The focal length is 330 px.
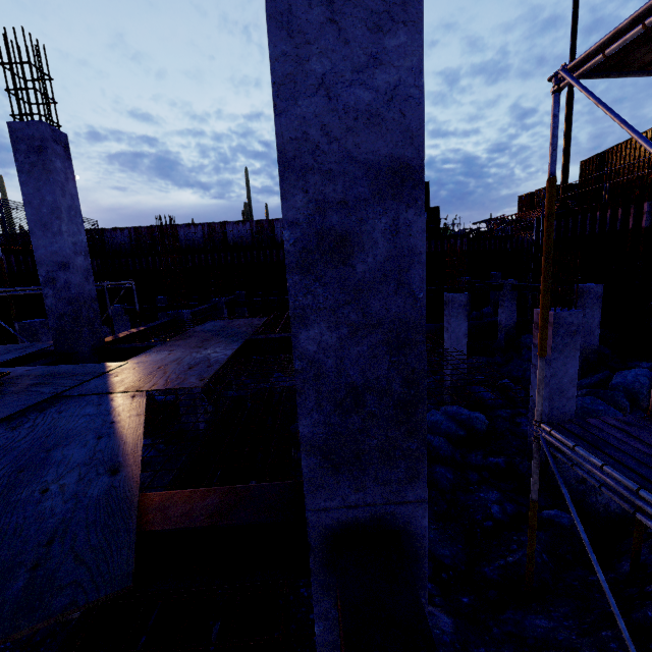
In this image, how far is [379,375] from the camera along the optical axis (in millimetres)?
1496

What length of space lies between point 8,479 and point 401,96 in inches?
130

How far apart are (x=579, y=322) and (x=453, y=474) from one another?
4343 millimetres

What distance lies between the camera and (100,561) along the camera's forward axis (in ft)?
5.01

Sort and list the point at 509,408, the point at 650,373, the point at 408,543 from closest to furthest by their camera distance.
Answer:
the point at 408,543
the point at 650,373
the point at 509,408

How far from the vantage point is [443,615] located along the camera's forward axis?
4.38 meters

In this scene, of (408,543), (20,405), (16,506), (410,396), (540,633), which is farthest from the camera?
(540,633)

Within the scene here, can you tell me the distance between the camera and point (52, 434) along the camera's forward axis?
113 inches

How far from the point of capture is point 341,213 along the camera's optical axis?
1.37m

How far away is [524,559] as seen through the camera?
16.8 ft

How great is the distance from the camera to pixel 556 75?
340cm

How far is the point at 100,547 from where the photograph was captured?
1610 mm

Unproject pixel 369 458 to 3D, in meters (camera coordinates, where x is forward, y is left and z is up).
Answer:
(1.57, -0.21, -0.64)

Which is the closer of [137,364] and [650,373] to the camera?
[137,364]

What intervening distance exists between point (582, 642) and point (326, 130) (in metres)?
5.76

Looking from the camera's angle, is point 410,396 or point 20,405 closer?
point 410,396

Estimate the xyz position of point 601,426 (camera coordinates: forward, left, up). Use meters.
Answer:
(4.01, -3.39, -1.23)

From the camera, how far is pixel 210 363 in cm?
480

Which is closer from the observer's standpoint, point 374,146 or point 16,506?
point 374,146

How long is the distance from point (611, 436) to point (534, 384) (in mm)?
3946

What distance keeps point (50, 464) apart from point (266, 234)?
87.5 feet

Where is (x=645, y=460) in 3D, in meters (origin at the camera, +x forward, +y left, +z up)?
(3.30, -3.23, -1.37)

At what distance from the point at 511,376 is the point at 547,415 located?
25.9 feet
